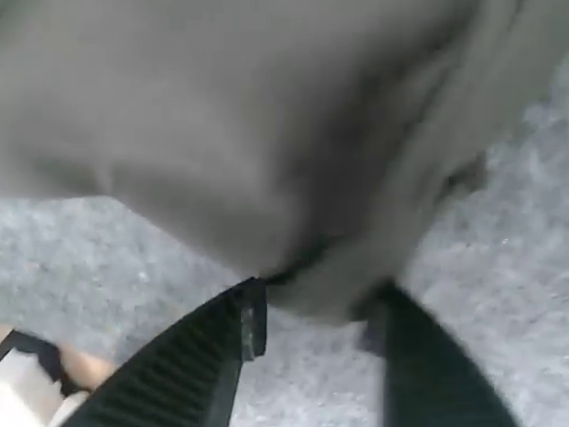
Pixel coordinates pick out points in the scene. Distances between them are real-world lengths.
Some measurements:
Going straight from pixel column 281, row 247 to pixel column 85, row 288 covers 74 millimetres.
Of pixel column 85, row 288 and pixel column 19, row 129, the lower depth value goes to pixel column 19, row 129.
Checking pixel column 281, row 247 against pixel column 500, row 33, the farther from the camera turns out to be pixel column 281, row 247.
